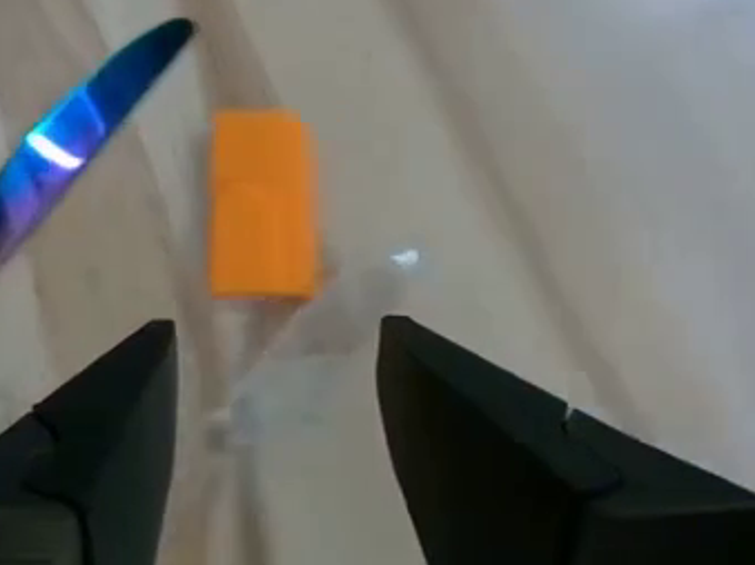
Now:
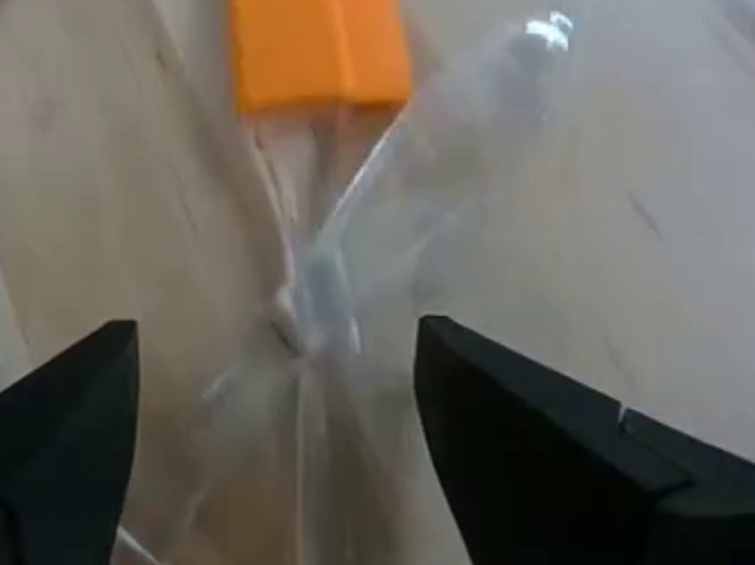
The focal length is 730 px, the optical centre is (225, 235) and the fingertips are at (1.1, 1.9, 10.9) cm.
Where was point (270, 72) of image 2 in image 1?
[230, 275]
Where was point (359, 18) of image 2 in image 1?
[287, 242]
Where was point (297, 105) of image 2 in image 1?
[244, 295]
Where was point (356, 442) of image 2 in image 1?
[257, 511]
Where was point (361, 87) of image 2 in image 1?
[284, 287]
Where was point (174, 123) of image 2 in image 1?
[170, 295]
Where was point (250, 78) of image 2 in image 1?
[218, 273]
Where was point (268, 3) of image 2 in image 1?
[234, 227]
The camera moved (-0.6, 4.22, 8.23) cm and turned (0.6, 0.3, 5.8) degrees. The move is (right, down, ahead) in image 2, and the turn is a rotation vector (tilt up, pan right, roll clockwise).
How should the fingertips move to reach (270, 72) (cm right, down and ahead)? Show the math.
In image 1: (230, 275)
Lens distortion: small
With the camera's turn undone = (230, 275) rotated by (-0.6, -0.3, -5.8) degrees = (231, 282)
Parallax in y = 282 - 72 = 210 px
Pixels from centre = 282 - 235 = 47 px
Depth = (focal length * move down - pixels from centre * move ahead) / parallax = (730 * 4.22 - 47 * 8.23) / 210 = (3080.6 - 386.81) / 210 = 2693.79 / 210 = 12.8 cm
Right of the camera = (x - centre x) * depth / focal length = (270 - 225) * 12.8 / 730 = 0.8 cm
Down from the camera = (y - centre y) * depth / focal length = (72 - 235) * 12.8 / 730 = -2.9 cm
From the fingertips = (right, down, depth) - fingertips = (0.8, -2.9, 12.8) - (1.1, 1.9, 10.9) = (-0.3, -4.8, 1.9) cm
Between the fingers? no
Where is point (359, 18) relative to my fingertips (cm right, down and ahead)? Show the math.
In image 1: (287, 242)
Lens distortion: small
With the camera's turn undone = (287, 242) rotated by (-0.6, -0.3, -5.8) degrees = (284, 244)
Parallax in y = 244 - 18 = 226 px
Pixels from centre = 244 - 235 = 9 px
Depth = (focal length * move down - pixels from centre * move ahead) / parallax = (730 * 4.22 - 9 * 8.23) / 226 = (3080.6 - 74.07) / 226 = 3006.53 / 226 = 13.3 cm
Right of the camera = (x - centre x) * depth / focal length = (359 - 225) * 13.3 / 730 = 2.4 cm
Down from the camera = (y - centre y) * depth / focal length = (18 - 235) * 13.3 / 730 = -4.0 cm
From the fingertips = (right, down, depth) - fingertips = (2.4, -4.0, 13.3) - (1.1, 1.9, 10.9) = (1.3, -5.9, 2.4) cm
Between the fingers? no
